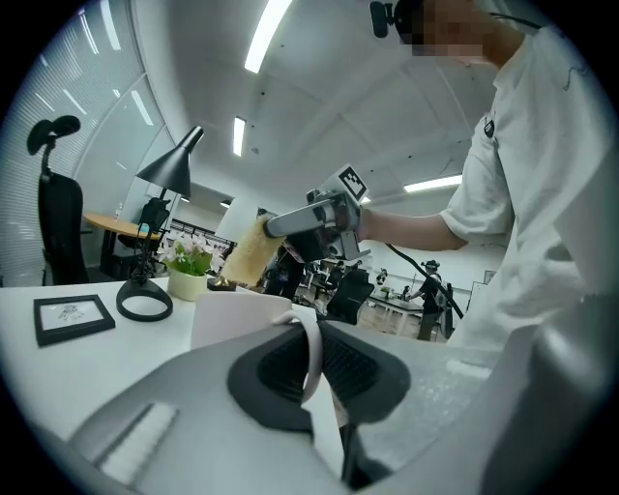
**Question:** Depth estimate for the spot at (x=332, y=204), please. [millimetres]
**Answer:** 209

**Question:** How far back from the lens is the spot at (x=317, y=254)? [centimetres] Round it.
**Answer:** 25

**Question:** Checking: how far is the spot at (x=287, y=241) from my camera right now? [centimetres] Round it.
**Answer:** 22

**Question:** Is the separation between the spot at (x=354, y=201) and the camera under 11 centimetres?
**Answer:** no

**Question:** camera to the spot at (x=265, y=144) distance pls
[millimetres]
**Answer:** 2946

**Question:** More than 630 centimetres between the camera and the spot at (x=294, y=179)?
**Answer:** no

